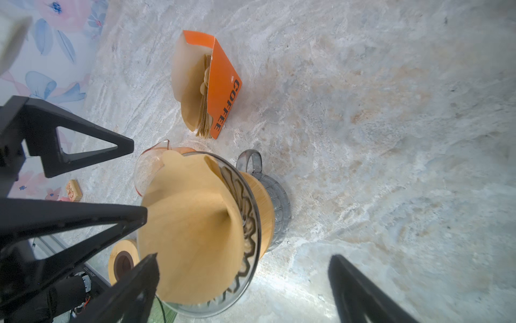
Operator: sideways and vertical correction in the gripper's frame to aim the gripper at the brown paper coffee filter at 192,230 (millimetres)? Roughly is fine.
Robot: Left by 49 millimeters; down by 48 millimeters.
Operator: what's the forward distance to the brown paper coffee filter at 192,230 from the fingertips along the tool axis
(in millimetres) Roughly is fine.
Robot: Approximately 68 millimeters.
